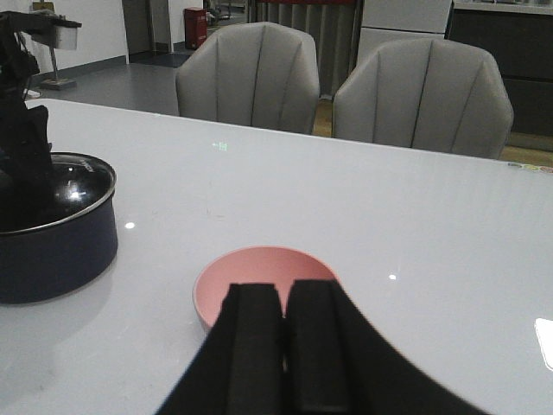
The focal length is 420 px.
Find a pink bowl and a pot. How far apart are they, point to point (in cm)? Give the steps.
Pink bowl: pixel (277, 265), depth ≈ 43.8 cm
Pot: pixel (58, 239), depth ≈ 41.2 cm
Gap across the image ≈ 21.3 cm
Depth gap = 43.8 - 41.2 = 2.6 cm
Total distance = √(gap across the image² + depth gap²) = √(21.3² + 2.6²) = 21.5 cm
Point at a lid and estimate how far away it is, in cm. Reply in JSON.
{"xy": [81, 183], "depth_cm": 46.8}
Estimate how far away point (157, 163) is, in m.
0.758
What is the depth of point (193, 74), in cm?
137.0
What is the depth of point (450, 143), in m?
1.217
